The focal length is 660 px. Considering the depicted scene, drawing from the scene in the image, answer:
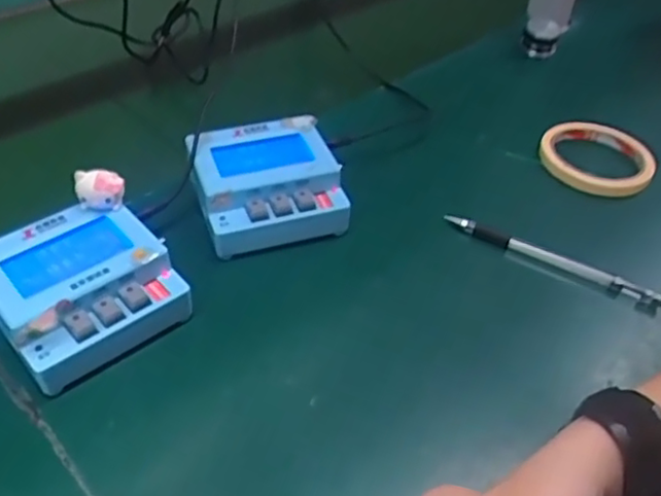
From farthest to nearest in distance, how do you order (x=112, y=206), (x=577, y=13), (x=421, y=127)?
(x=577, y=13) > (x=421, y=127) > (x=112, y=206)

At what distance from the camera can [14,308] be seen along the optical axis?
375 mm

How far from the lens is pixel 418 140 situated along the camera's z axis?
0.584m

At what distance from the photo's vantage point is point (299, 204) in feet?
1.565

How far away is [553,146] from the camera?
1.921ft

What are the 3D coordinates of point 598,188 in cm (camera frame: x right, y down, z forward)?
(22.2, -4.9, 54.7)

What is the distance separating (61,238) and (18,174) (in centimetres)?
24.8

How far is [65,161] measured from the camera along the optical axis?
634mm

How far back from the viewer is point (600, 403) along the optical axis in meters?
0.340

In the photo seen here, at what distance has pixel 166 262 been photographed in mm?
420

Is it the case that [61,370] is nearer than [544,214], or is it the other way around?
[61,370]

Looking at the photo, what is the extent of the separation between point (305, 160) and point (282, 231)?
0.055 m

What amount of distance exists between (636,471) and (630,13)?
26.42 inches

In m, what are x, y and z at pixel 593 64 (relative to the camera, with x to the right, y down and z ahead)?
(0.324, -0.227, 0.815)

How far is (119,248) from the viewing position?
414 mm

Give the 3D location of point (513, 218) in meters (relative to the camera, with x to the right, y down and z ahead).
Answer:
(0.194, -0.031, 0.702)

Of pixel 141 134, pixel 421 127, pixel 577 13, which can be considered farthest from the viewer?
pixel 577 13

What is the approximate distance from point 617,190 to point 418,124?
0.570 ft

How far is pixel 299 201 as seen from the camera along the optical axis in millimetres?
477

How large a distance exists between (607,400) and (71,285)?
304mm

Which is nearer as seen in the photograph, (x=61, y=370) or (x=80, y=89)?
(x=61, y=370)

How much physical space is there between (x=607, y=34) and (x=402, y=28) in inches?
14.00

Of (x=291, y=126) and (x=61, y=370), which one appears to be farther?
(x=291, y=126)
